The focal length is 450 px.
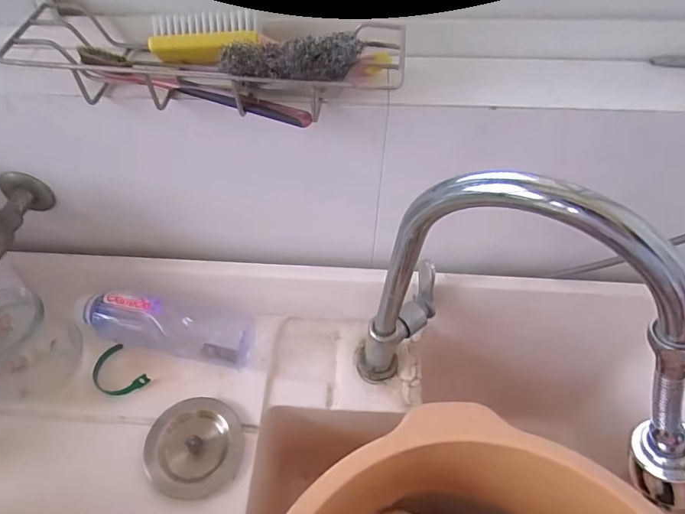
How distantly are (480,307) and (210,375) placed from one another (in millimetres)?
404

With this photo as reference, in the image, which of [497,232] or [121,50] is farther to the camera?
[497,232]

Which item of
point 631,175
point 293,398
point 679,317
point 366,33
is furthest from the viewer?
point 293,398

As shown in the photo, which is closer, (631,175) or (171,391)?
(631,175)

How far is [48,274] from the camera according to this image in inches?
19.24

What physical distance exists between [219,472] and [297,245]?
0.279 m

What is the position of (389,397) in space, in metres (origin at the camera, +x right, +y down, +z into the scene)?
(0.046, 0.139, 0.450)

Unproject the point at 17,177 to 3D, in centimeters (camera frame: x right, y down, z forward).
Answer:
(-31.6, -7.7, 42.5)

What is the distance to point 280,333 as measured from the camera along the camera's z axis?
0.490m

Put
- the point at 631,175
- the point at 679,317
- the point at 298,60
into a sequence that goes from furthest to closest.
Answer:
the point at 631,175, the point at 298,60, the point at 679,317

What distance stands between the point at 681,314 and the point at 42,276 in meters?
0.556

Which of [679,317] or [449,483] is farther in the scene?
[449,483]

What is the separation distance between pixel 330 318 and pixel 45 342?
0.302 meters

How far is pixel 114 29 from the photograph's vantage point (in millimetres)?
368

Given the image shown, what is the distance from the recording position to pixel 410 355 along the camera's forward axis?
48.3 centimetres

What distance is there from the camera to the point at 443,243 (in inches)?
18.55

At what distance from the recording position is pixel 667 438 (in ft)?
0.942

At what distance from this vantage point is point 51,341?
467 mm

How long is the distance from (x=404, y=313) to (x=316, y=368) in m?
0.112

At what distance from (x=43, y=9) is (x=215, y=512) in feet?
1.430

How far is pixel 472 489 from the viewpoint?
0.480 metres

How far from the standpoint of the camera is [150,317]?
42.6cm

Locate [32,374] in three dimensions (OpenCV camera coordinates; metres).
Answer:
(-0.307, 0.116, 0.434)
